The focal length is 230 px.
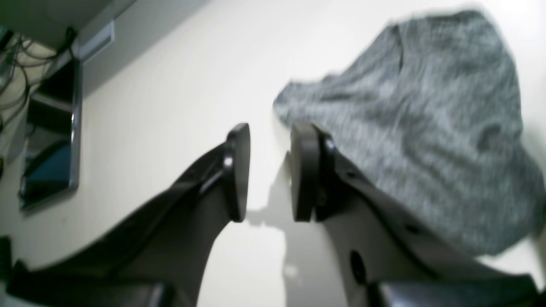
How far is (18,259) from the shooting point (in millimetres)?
544

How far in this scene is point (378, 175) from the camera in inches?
9.40

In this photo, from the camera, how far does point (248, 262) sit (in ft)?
0.940

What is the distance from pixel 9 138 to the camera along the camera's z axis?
0.656 metres

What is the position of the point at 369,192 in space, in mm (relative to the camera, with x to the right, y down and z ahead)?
(29, 12, 74)

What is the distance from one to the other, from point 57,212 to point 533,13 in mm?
832

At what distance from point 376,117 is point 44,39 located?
842 millimetres

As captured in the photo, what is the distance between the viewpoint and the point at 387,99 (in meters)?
0.253

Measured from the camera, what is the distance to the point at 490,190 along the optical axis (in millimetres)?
198

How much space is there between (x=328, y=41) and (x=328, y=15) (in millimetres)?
41

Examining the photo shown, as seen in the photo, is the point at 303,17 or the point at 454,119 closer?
the point at 454,119

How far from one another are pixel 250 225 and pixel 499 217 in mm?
247

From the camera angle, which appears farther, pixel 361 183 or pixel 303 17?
pixel 303 17

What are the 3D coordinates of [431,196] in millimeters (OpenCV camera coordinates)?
(144, 38, 216)

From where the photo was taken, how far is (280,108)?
308 millimetres

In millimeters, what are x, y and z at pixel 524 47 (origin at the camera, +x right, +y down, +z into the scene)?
(235, -103, 215)

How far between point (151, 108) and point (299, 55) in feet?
0.965

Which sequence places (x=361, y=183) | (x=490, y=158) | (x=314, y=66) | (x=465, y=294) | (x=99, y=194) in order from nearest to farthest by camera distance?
(x=465, y=294)
(x=361, y=183)
(x=490, y=158)
(x=314, y=66)
(x=99, y=194)

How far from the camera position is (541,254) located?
7.15 inches

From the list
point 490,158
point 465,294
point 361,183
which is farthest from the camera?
point 490,158

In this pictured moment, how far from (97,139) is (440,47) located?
0.611 m

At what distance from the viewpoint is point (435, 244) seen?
5.5 centimetres
